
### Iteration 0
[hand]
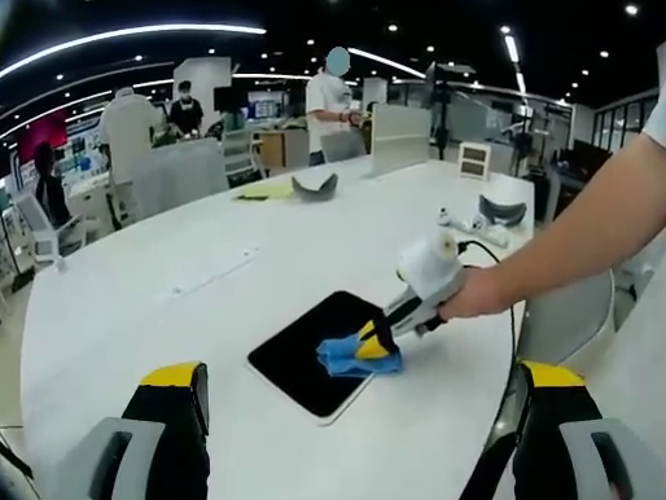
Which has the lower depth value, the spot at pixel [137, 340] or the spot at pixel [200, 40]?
the spot at pixel [137, 340]
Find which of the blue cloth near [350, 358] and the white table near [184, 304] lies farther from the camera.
the white table
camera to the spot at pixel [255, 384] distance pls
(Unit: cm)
~34.1cm

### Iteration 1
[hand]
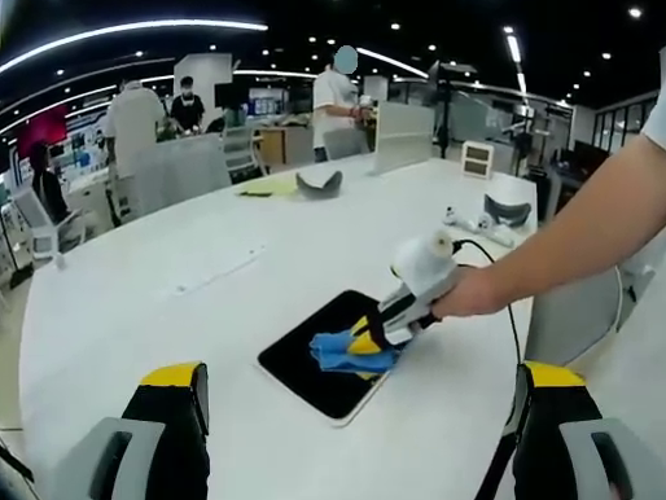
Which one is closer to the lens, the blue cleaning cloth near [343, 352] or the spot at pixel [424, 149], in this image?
the blue cleaning cloth near [343, 352]
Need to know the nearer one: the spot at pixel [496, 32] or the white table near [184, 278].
the white table near [184, 278]
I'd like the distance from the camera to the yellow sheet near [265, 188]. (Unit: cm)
~110.8cm
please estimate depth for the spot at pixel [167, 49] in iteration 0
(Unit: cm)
~353.1cm

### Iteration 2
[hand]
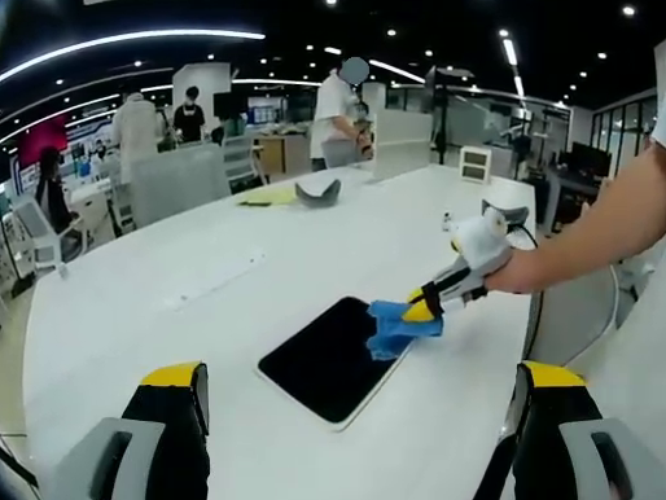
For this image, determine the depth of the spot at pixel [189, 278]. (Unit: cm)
~58.9cm

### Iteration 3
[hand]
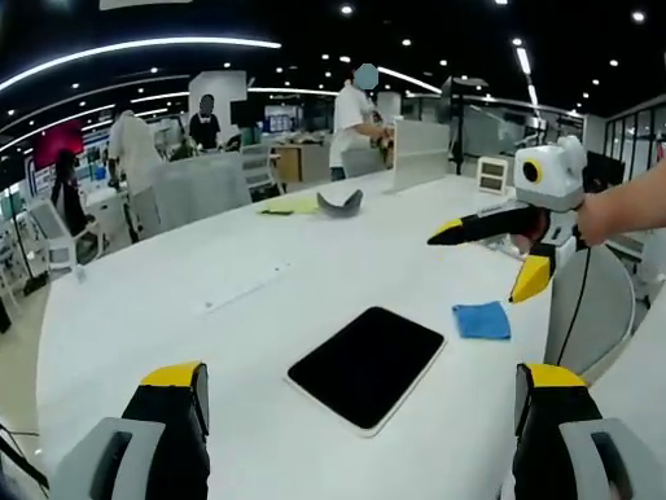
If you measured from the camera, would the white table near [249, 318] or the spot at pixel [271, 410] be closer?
the spot at pixel [271, 410]
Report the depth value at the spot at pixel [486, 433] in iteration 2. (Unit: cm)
~25.1cm
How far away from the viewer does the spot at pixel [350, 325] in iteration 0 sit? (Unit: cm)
~43.8cm
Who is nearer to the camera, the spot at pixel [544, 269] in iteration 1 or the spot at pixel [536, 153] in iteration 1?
the spot at pixel [544, 269] in iteration 1
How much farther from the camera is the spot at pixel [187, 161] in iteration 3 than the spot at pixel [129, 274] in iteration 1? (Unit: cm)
48.0cm
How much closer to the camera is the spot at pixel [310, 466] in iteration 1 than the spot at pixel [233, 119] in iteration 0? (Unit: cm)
322.9cm
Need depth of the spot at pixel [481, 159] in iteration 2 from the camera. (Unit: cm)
~135.7cm
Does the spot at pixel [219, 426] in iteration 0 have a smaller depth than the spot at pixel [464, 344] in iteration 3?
yep
